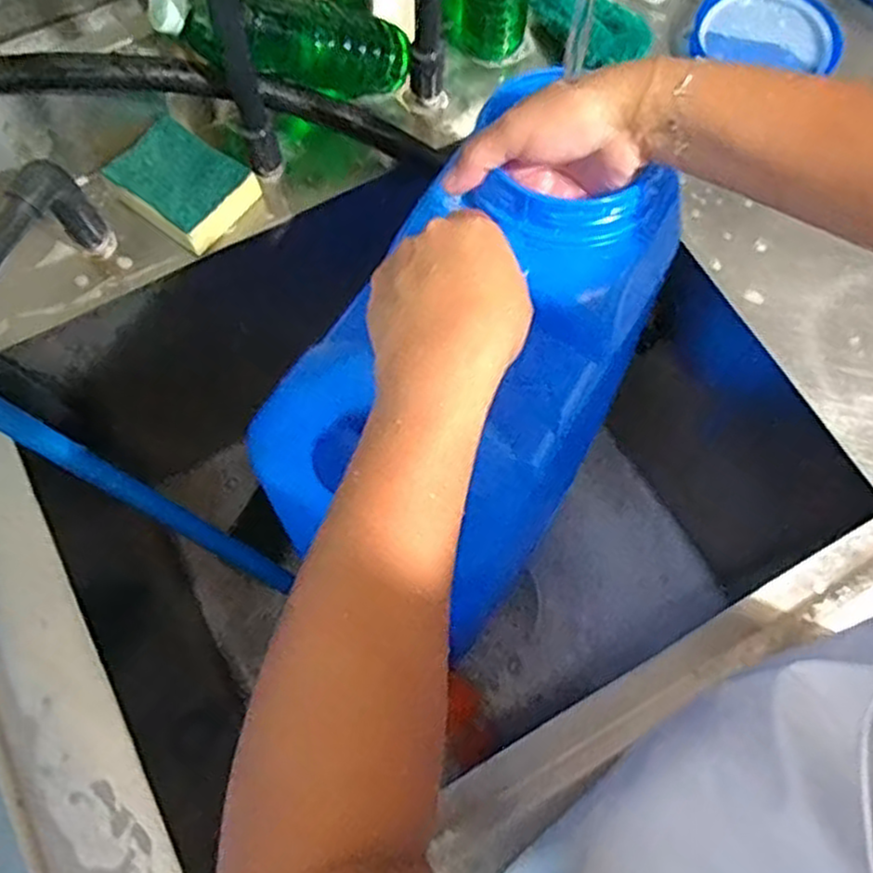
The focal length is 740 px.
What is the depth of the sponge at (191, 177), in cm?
58.8
